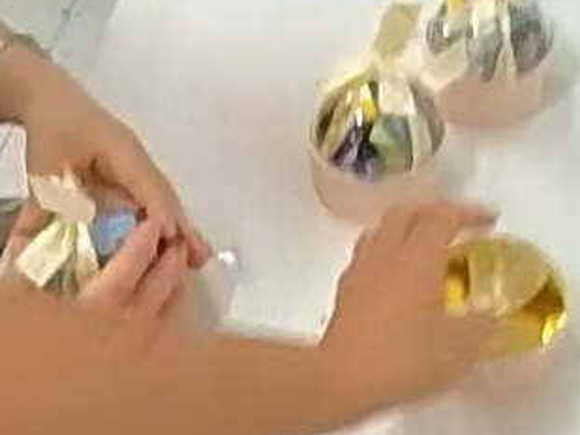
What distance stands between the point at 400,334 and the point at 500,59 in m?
0.275

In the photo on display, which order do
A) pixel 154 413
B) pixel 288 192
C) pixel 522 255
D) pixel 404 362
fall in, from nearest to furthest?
pixel 154 413 < pixel 404 362 < pixel 522 255 < pixel 288 192

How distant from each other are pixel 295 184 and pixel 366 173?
0.137 metres

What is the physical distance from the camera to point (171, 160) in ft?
2.779

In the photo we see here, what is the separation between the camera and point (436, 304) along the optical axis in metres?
0.532

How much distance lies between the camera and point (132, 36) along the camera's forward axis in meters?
0.878

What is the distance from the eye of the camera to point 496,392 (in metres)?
0.636

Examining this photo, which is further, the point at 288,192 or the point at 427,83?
the point at 288,192

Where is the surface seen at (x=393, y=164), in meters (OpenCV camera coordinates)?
(0.062, -0.032, 0.699)

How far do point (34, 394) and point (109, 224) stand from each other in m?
0.261

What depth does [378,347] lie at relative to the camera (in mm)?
516

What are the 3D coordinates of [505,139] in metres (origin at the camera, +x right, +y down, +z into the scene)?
(0.140, -0.050, 0.751)

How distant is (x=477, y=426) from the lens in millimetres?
629

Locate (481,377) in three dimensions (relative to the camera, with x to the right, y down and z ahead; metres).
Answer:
(0.105, 0.088, 0.635)

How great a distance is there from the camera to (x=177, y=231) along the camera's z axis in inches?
26.11

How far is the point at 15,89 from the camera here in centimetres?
77.9

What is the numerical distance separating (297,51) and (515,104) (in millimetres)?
182

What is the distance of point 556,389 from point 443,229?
0.142 meters

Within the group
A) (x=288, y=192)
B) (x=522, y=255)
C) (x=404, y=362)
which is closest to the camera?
(x=404, y=362)

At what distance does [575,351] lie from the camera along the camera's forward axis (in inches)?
25.49

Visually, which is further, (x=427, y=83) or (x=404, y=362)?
(x=427, y=83)

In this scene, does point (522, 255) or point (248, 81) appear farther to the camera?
point (248, 81)

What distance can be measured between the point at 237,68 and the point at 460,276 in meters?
0.278
